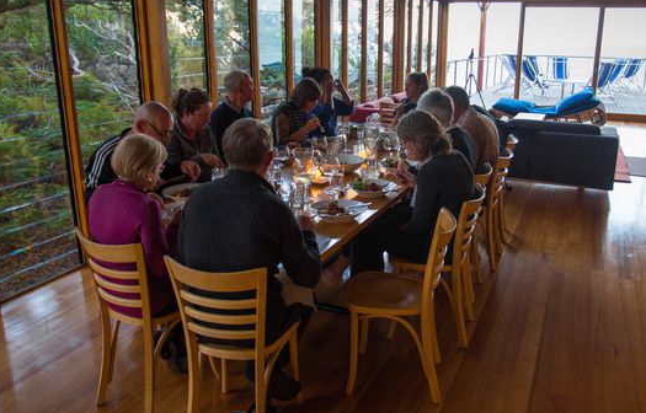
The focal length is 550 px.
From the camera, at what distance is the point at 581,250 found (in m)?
4.23

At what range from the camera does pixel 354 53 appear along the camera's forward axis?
798 cm

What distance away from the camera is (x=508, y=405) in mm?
2475

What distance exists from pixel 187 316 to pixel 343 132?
297cm

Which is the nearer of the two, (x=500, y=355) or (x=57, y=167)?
(x=500, y=355)

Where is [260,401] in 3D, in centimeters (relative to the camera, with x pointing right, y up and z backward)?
(-23, -73, -214)

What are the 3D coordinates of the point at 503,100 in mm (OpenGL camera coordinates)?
(3092, 1818, -9177)

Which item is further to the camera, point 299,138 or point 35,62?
point 299,138

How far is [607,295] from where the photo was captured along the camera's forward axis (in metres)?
3.47

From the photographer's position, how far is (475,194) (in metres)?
2.94

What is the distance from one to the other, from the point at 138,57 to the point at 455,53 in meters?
9.75

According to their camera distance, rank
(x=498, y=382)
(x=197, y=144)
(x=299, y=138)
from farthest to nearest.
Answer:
(x=299, y=138), (x=197, y=144), (x=498, y=382)

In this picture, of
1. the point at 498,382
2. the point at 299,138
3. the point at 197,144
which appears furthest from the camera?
the point at 299,138

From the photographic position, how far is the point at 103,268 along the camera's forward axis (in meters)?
2.26

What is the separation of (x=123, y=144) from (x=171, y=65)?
8.14 feet

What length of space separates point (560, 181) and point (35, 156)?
15.6 feet

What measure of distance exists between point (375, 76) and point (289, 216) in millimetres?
7341

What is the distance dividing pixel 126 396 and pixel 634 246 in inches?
150

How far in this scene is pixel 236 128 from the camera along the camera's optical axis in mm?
2063

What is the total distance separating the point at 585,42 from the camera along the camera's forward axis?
1088 centimetres

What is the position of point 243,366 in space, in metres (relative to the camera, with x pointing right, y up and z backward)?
(-0.40, -0.80, -2.85)

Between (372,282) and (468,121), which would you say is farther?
(468,121)

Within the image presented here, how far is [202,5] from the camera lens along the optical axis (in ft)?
15.7
